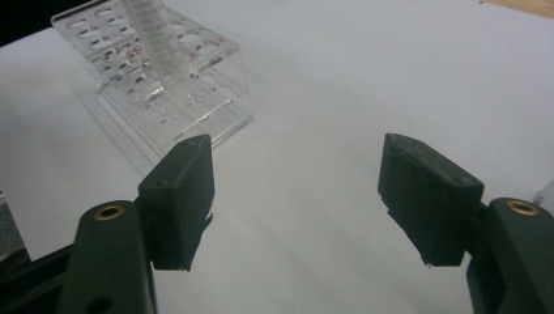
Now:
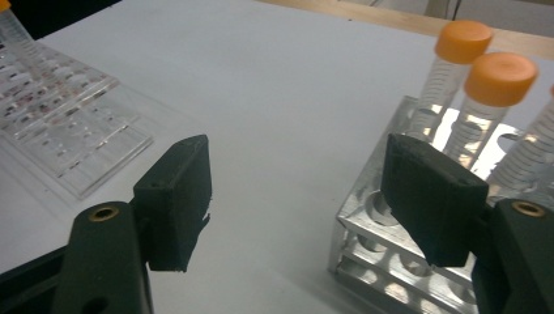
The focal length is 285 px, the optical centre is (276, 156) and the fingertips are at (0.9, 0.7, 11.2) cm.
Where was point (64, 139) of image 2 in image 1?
[168, 105]
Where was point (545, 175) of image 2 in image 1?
out of view
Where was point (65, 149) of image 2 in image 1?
[168, 117]
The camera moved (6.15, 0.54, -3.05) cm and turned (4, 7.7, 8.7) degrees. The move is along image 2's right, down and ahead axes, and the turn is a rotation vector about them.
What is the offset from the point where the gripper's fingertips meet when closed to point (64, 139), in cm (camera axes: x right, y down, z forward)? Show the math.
Same point in image 1: (168, 105)
Lens distortion: small
With the camera's turn undone = (168, 105) rotated by (-4, -7.7, -8.7) degrees = (117, 143)
Disparity in x = 117 − 64 = 53 px
Pixels from centre = 117 − 276 = -159 px
Depth = (focal length × move right − pixels from centre × move ahead) / disparity = (285 × 6.15 − (-159) × (-3.05)) / 53 = (1752.75 − 484.95) / 53 = 1267.8 / 53 = 23.9 cm
Right of the camera ≈ -18.0 cm
Down from the camera ≈ -1.5 cm
From the fingertips = (right, down, depth) − fingertips = (-18.0, -1.5, 23.9) − (0.9, 0.7, 11.2) = (-18.9, -2.2, 12.7) cm
Between the fingers? no
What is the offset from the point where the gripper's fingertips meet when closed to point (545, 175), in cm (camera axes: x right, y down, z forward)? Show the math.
Same point in image 1: out of view, so can't triangulate
Depth by eye ≈ 13.3 cm
Right of the camera = (x − centre x) × depth / focal length = (545 − 276) × 13.3 / 285 = 12.6 cm
Down from the camera = (y − centre y) × depth / focal length = (175 − 156) × 13.3 / 285 = 0.9 cm
From the fingertips = (right, down, depth) − fingertips = (12.6, 0.9, 13.3) − (0.9, 0.7, 11.2) = (11.7, 0.2, 2.1) cm
Between the fingers? no
